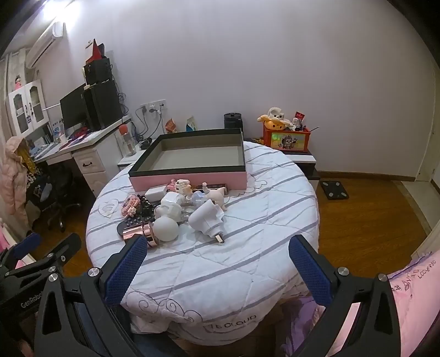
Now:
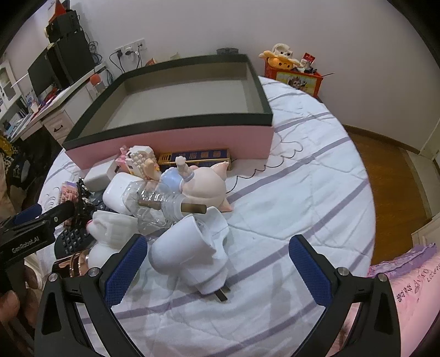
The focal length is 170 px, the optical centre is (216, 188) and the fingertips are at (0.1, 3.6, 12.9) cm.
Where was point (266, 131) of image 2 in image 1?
[244, 174]
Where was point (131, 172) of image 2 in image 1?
[177, 192]
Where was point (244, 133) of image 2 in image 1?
[233, 176]
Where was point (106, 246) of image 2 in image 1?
[167, 216]
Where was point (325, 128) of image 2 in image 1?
[284, 171]
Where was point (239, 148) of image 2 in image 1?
[231, 184]
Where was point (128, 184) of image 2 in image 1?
[177, 195]
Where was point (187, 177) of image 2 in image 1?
[206, 192]
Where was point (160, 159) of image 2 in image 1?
[192, 187]
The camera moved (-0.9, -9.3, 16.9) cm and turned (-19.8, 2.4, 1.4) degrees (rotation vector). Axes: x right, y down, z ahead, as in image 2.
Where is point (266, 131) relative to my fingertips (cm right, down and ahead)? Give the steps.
In image 1: (244, 174)
Lens distortion: too large to triangulate
Depth ≈ 15.3 cm
Right of the camera ≈ 4.8 cm
Down from the camera ≈ -5.5 cm
From the fingertips = (right, down, depth) - fingertips = (4.8, -5.5, 15.3) - (0.1, 3.6, 12.9) = (4.7, -9.1, 2.4) cm
Would closing now pinch that exact spot? no
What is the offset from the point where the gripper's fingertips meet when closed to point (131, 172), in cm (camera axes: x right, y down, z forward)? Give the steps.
In image 1: (177, 192)
Lens distortion: small
With the camera's turn undone = (177, 192) rotated by (19.8, -2.4, -1.4) degrees = (166, 132)
Shift in y = 132 - 172 = -40 px
Pixels from centre = 132 - 188 = -56 px
Depth = (focal length × move down - pixels from centre × move ahead) / shift = (170 × (-9.3) - (-56) × 16.9) / (-40) = (-1581 - (-946.4)) / (-40) = -634.6 / (-40) = 15.9 cm
Right of the camera ≈ -8.8 cm
Down from the camera ≈ -1.6 cm
From the fingertips = (right, down, depth) - fingertips = (-8.8, -1.6, 15.9) - (0.1, 3.6, 12.9) = (-8.9, -5.2, 3.0) cm
Would closing now pinch that exact spot? no
